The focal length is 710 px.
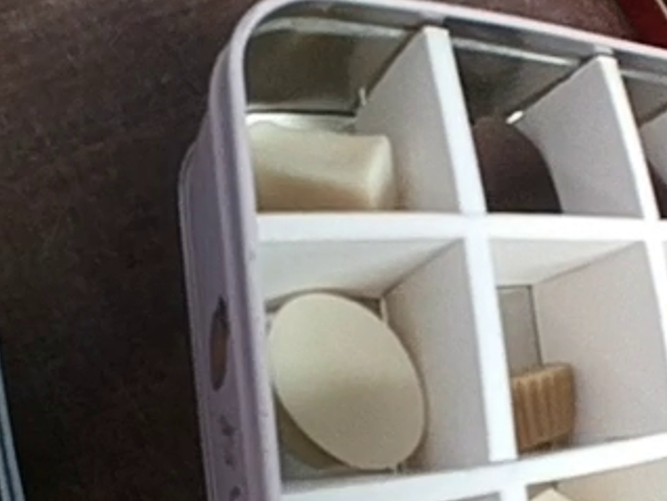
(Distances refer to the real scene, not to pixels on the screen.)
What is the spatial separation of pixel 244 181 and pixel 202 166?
30 millimetres

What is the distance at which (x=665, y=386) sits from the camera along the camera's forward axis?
0.137 m

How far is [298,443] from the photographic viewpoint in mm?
139

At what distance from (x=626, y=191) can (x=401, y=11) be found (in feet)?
0.211

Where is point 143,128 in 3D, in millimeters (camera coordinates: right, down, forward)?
(-46, -30, 167)

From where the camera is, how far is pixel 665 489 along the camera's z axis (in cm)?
13.2

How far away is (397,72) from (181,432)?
0.300 feet

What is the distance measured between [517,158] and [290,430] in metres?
0.101

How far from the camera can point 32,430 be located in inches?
5.46

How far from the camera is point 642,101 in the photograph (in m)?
0.181

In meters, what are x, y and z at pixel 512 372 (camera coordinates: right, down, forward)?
(0.046, 0.030, 0.176)

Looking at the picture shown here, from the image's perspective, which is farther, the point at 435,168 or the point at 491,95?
the point at 491,95

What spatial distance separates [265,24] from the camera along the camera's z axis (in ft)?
0.415

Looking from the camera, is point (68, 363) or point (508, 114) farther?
point (508, 114)

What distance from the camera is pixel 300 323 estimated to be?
141 millimetres

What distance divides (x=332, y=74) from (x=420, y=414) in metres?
0.076

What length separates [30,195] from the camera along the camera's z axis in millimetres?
153

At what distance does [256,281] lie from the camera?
10.7 cm

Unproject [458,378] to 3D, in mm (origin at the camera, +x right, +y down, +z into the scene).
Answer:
(24, 24, 130)

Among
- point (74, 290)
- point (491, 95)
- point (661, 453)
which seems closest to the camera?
point (661, 453)

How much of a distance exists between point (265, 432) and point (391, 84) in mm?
85

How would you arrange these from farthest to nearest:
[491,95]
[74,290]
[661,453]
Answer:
1. [491,95]
2. [74,290]
3. [661,453]
